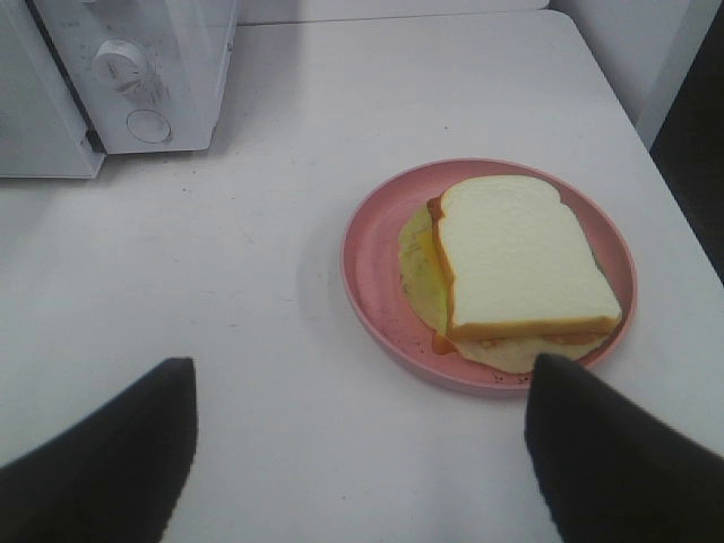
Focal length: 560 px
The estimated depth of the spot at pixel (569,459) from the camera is 10.2 cm.
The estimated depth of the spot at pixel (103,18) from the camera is 41.5 cm.
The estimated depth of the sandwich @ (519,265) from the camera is 37.4 cm.
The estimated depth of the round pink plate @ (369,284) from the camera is 42.6 cm.
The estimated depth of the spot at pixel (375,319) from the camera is 40.6 cm.
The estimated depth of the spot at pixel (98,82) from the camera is 45.7 cm.
